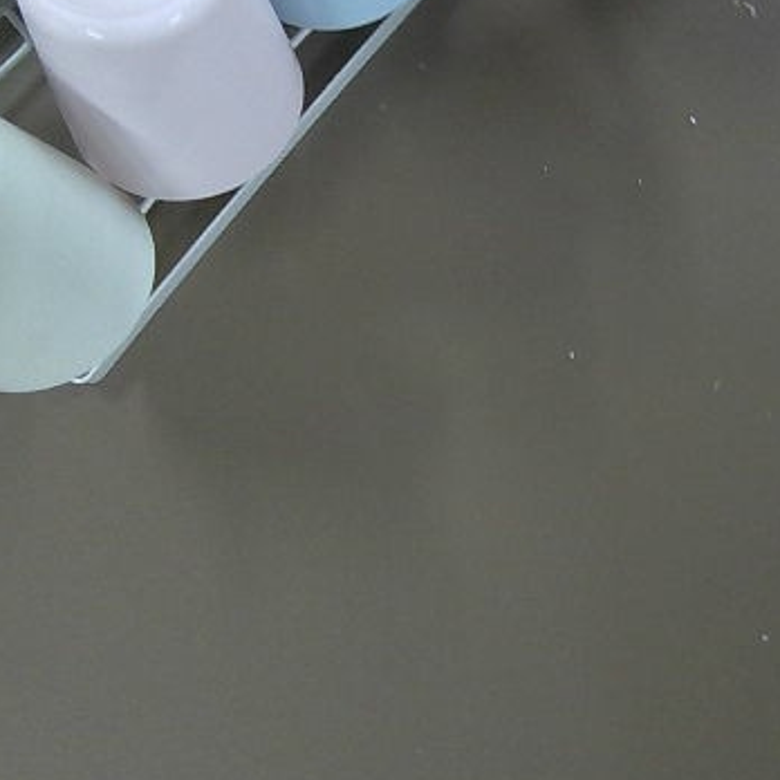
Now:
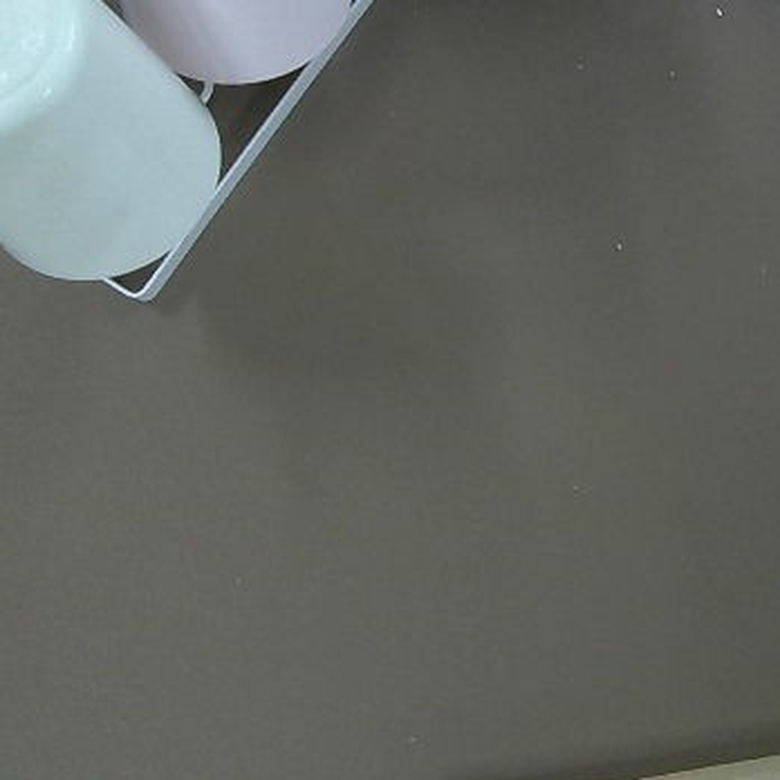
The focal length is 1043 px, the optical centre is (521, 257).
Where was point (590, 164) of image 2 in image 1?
[549, 271]
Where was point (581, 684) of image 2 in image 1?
out of view
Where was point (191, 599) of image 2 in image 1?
[118, 684]
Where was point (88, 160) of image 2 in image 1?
[1, 302]
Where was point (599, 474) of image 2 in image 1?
[532, 588]
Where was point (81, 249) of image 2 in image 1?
[6, 370]
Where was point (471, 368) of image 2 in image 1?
[412, 472]
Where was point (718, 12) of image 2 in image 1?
[692, 121]
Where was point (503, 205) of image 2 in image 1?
[457, 307]
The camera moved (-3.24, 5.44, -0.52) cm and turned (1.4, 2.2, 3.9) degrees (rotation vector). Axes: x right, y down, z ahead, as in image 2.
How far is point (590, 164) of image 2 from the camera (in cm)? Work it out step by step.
In image 1: (549, 271)
Lens distortion: small
Without the rotation = (549, 271) rotated by (-1.4, -2.2, -3.9) degrees = (511, 296)
Shift in y = 296 - 164 = 132 px
Pixels from centre = 296 - 257 = 39 px
Depth = (focal length × move down - pixels from centre × move ahead) / shift = (1043 × 5.44 - 39 × (-0.52)) / 132 = (5673.92 - (-20.28)) / 132 = 5694.2 / 132 = 43.1 cm
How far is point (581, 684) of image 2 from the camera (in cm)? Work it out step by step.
In image 1: out of view, so can't triangulate
Depth ≈ 39.6 cm
